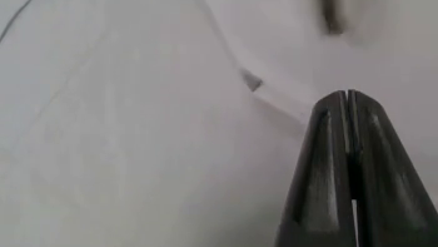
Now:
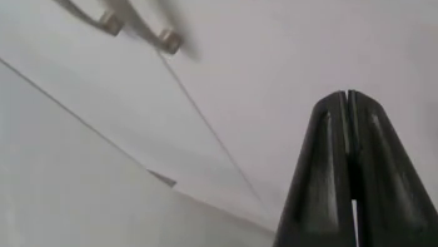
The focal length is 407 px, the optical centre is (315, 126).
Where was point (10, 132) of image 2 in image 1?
[114, 23]
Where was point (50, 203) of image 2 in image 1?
[146, 91]
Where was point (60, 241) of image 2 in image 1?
[153, 124]
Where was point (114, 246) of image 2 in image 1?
[200, 136]
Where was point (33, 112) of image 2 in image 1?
[135, 7]
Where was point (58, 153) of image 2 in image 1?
[155, 48]
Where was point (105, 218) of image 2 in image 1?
[194, 111]
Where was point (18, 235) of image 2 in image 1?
[117, 113]
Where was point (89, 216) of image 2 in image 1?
[179, 107]
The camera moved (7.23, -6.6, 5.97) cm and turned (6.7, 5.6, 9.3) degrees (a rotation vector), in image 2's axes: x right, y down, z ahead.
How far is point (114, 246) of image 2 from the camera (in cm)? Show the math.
Match in image 1: (200, 136)
Lens distortion: small
Without the rotation = (200, 136) rotated by (-6.7, -5.6, -9.3) degrees = (161, 208)
Shift in x = 161 - 114 = 47 px
Pixels from centre = 161 - 315 = -154 px
Depth = (focal length · move right - pixels from centre · move ahead) / shift = (407 · 7.23 - (-154) · 5.97) / 47 = (2942.61 - (-919.38)) / 47 = 3861.99 / 47 = 82.2 cm
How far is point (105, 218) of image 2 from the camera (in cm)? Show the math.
Match in image 1: (194, 111)
Lens distortion: small
Without the rotation = (194, 111) rotated by (-6.7, -5.6, -9.3) degrees = (152, 183)
Shift in x = 152 - 105 = 47 px
Pixels from centre = 152 - 315 = -163 px
Depth = (focal length · move right - pixels from centre · move ahead) / shift = (407 · 7.23 - (-163) · 5.97) / 47 = (2942.61 - (-973.11)) / 47 = 3915.72 / 47 = 83.3 cm
